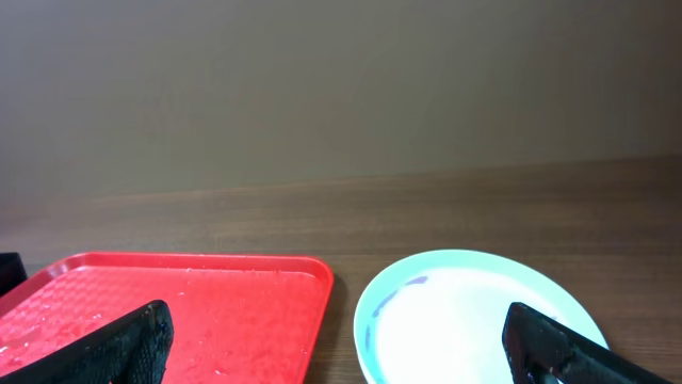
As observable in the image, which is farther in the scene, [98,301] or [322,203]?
[322,203]

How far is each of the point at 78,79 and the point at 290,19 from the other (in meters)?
0.40

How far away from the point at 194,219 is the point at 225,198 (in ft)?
0.24

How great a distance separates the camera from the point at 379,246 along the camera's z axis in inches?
17.08

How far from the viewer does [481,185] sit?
0.55 meters

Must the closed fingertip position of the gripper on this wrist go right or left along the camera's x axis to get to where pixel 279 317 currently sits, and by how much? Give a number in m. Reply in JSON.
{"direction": "left", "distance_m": 0.058}

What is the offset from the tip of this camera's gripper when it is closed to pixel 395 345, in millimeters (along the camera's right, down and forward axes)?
(49, 95, 195)

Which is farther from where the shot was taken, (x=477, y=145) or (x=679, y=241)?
(x=477, y=145)

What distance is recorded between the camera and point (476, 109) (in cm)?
55.5

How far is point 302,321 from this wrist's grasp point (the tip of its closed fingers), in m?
0.26

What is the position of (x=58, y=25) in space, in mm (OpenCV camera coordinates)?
(-462, -273, 565)

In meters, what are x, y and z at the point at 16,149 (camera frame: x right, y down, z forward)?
(-0.645, -0.082, 0.687)

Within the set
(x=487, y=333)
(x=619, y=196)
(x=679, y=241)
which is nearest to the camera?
(x=487, y=333)

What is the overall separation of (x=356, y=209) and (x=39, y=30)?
0.61m

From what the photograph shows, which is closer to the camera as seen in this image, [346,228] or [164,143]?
[346,228]

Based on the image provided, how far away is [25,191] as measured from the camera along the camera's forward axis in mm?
733

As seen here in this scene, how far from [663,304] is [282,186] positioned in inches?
20.83

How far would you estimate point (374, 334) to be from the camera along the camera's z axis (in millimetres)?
301

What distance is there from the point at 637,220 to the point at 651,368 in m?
0.23

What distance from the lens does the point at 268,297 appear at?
37.3 cm

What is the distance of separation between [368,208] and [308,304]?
0.681 feet

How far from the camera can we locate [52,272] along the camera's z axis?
46.0 centimetres

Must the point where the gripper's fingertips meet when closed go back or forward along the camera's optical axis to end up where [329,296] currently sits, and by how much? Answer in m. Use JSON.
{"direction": "forward", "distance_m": 0.256}

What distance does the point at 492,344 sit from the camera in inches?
11.06

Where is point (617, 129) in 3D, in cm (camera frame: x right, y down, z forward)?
(44.5, -9.7, 54.4)

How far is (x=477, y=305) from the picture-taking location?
1.039 feet

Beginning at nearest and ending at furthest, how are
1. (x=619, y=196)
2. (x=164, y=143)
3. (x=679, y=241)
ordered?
(x=679, y=241), (x=619, y=196), (x=164, y=143)
